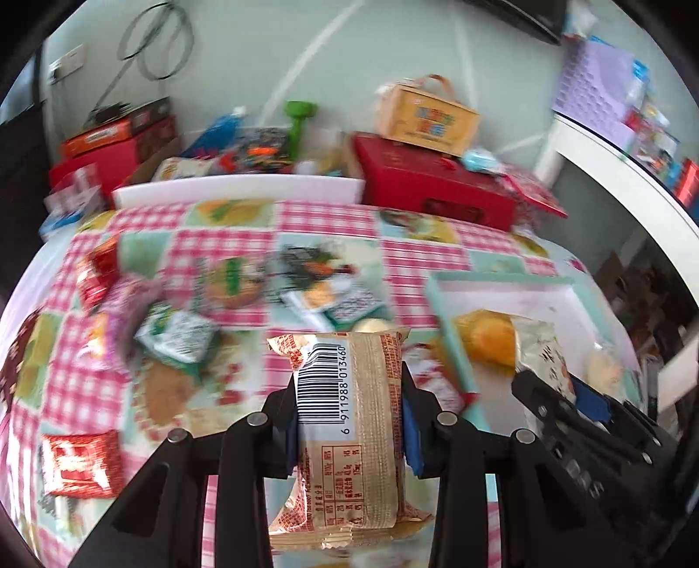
The distance between the lens and point (367, 167) is 0.460 metres.
The direct distance between point (308, 367) and point (365, 401) works out to 0.023 metres.
The segment joining point (246, 395) and point (367, 167) has a length of 0.439 metres.
With point (374, 437) set to zero depth, point (463, 268) sits at 0.242 metres.
From where the picture was taken, point (365, 401) is about 0.087 metres away.
From the viewpoint of this photo, point (308, 367) is 0.093 metres away.
The depth at point (246, 395) is 0.185 metres.
From where the picture was taken, point (476, 251) is about 0.348 metres away.
